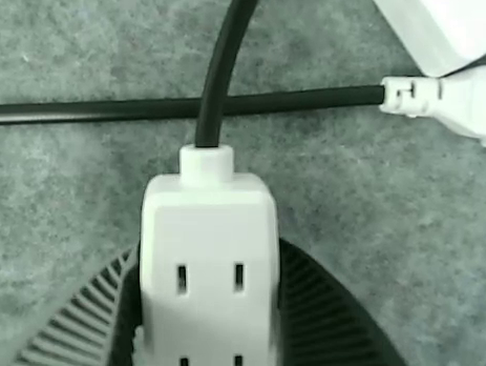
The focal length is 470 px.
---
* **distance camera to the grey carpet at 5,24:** 0.12 m
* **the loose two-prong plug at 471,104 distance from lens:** 0.13 m
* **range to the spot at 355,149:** 0.14 m
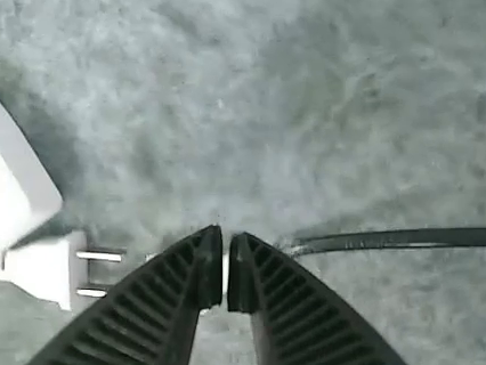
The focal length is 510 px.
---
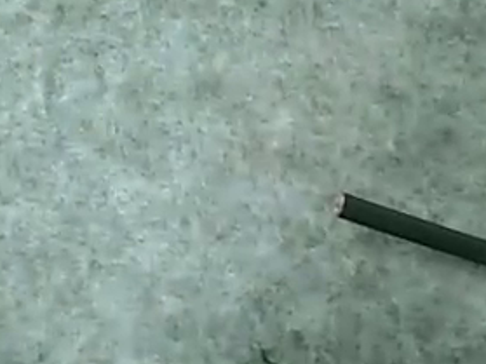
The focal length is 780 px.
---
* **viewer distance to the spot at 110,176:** 0.17 m
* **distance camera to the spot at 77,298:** 0.16 m
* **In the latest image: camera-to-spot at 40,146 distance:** 0.17 m
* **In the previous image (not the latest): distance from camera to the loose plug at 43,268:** 0.16 m
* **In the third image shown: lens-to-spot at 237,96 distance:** 0.18 m
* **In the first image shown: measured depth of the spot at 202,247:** 0.10 m
